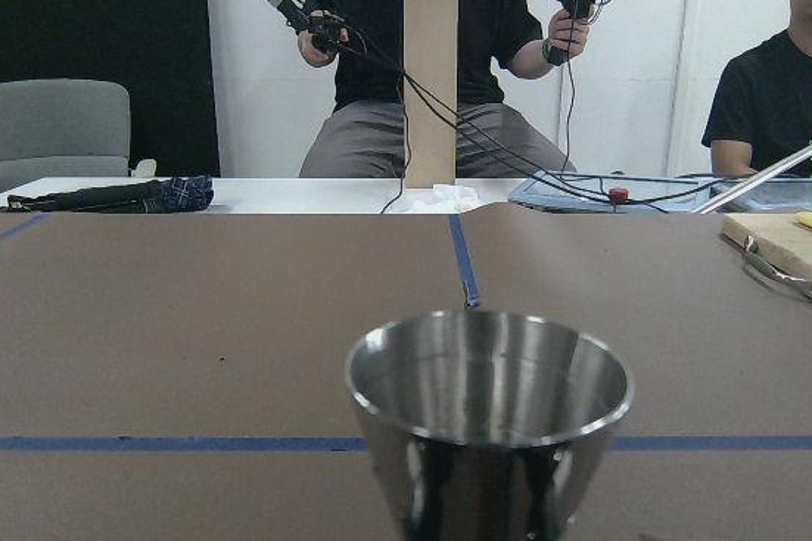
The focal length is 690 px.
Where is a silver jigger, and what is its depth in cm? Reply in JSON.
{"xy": [487, 412], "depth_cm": 15.5}
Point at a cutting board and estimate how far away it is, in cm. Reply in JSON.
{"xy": [808, 254], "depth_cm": 49.9}
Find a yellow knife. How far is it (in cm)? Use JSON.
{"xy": [811, 220], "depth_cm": 56.5}
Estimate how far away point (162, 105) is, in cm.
230.9
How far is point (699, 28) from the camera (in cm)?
243.9
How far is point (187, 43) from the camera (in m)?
2.272
